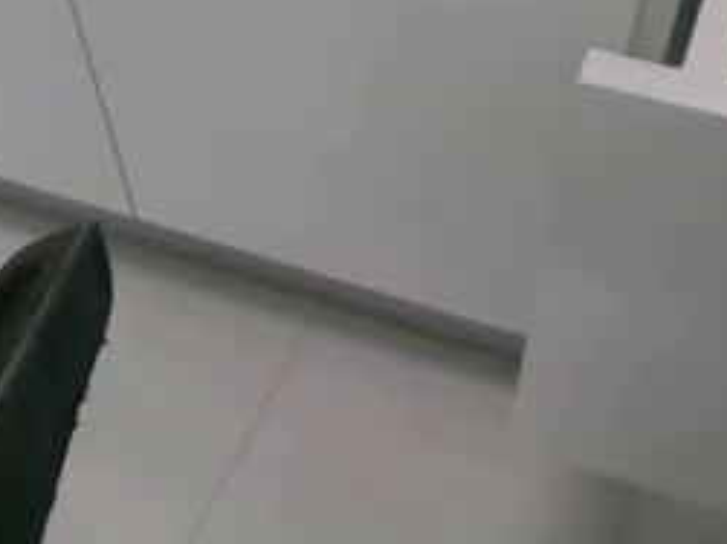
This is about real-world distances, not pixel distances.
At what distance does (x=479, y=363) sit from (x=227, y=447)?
0.223 m

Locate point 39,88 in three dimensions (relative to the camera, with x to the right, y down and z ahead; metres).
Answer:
(-0.248, -0.140, 0.733)

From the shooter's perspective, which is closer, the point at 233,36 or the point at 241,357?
the point at 233,36

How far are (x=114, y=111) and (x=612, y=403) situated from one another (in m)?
0.468

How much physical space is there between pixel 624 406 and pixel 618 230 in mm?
104

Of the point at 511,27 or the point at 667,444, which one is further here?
the point at 511,27

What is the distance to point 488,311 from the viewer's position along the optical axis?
2.296 ft

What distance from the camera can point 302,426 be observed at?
0.773 meters

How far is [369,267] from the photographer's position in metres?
0.720

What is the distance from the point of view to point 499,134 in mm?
584

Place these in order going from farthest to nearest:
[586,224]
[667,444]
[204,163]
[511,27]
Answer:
1. [204,163]
2. [511,27]
3. [667,444]
4. [586,224]

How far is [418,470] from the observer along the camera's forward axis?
746 mm

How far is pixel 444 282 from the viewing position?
70.0 cm

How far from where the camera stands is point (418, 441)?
0.763m

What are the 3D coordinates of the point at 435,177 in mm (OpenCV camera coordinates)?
(48, -62, 631)

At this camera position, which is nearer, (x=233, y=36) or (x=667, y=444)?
(x=667, y=444)

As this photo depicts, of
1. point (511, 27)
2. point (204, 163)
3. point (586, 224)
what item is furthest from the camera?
point (204, 163)

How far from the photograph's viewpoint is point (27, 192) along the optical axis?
90.0 centimetres

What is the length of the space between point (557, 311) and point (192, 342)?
51.5 cm

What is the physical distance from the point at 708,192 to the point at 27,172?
0.660 meters

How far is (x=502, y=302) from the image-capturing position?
69.0 cm

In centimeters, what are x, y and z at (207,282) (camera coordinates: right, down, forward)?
(-14.3, 1.0, 86.7)

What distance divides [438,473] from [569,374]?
0.371 metres
